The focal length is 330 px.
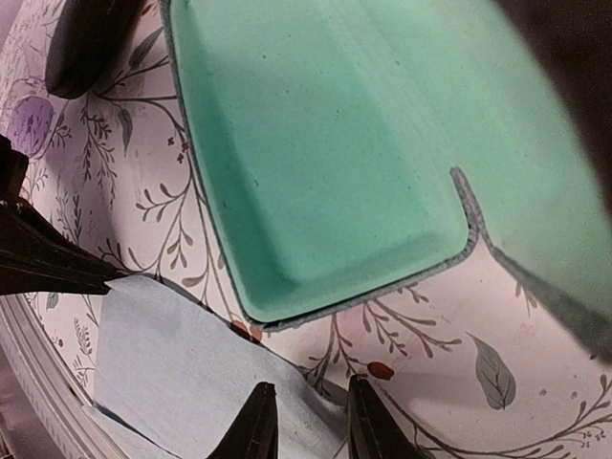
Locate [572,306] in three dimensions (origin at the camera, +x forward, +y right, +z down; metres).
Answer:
(0.069, 0.075, 0.022)

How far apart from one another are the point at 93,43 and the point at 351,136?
0.143 metres

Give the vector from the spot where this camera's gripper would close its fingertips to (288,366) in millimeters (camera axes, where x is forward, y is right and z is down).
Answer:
(11, -8, -5)

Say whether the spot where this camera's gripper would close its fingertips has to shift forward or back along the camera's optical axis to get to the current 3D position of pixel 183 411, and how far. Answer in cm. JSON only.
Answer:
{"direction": "forward", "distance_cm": 3.1}

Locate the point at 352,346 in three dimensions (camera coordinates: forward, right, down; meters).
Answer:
(0.095, 0.014, 0.037)

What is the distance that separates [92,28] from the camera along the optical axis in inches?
4.76

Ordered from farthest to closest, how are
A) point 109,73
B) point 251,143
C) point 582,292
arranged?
point 109,73 → point 251,143 → point 582,292

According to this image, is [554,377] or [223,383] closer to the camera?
[554,377]

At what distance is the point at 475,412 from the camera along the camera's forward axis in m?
0.079

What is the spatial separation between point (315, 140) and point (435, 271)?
0.053 m

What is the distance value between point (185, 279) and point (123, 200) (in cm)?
5.4

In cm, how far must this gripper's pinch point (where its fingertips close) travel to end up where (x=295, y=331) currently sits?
2.1

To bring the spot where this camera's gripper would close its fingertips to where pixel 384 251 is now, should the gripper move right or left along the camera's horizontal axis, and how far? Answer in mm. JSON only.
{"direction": "right", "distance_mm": 20}

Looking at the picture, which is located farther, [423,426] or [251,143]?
[251,143]

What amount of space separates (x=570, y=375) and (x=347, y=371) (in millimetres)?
71

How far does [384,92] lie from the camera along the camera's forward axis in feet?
0.292

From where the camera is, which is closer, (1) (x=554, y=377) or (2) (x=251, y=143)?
(1) (x=554, y=377)

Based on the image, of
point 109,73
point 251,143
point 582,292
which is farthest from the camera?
point 109,73

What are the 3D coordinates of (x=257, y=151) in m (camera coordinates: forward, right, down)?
(0.106, -0.017, -0.025)

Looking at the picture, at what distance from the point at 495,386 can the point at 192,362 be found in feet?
0.368

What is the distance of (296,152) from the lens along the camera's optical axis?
100 mm

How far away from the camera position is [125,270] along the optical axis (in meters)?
0.138

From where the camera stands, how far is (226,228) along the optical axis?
94 mm

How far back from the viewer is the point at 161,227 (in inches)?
5.01

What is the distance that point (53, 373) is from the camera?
185 millimetres

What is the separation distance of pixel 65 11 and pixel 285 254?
0.639 feet

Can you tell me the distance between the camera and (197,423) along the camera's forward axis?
121mm
